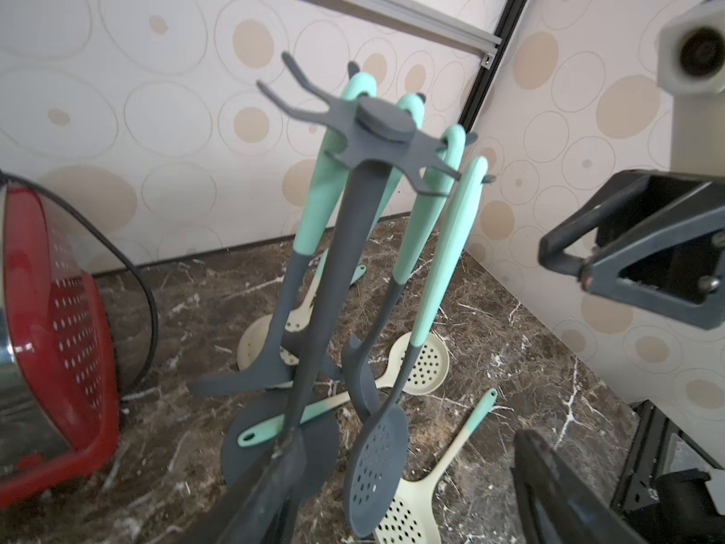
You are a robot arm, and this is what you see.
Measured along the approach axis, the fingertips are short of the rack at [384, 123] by 2.9 inches.
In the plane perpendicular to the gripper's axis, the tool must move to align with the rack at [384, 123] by 0.4 inches to the left and 3.2 inches up.
